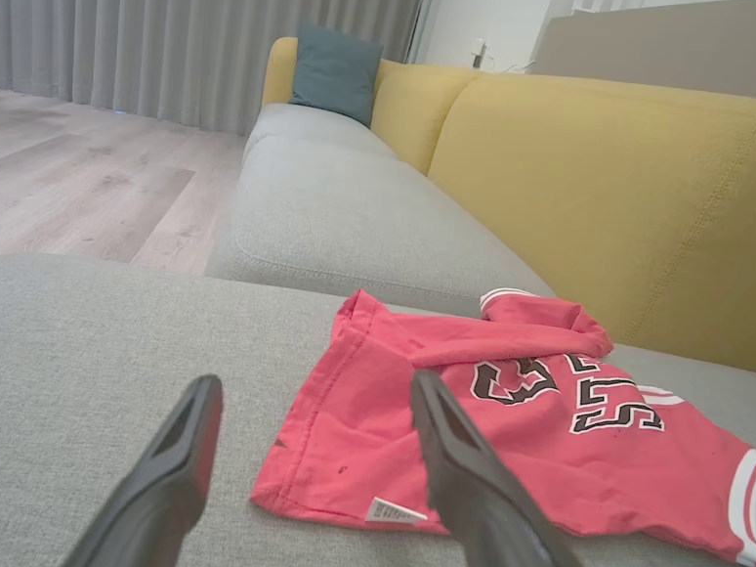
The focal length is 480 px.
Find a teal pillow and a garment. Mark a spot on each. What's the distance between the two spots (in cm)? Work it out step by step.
Teal pillow: at (337, 58), depth ≈ 249.6 cm
Garment: at (623, 463), depth ≈ 31.0 cm
Offset in the image plane ≈ 160.6 cm
Depth offset = 249.6 - 31.0 = 218.6 cm
Distance = sqrt(offset in the image plane^2 + depth offset^2) = sqrt(160.6^2 + 218.6^2) = 271.3 cm
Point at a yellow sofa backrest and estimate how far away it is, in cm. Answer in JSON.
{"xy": [685, 201], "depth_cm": 62.6}
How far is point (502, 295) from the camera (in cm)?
48.9
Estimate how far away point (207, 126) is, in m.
3.471
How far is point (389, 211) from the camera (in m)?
0.864
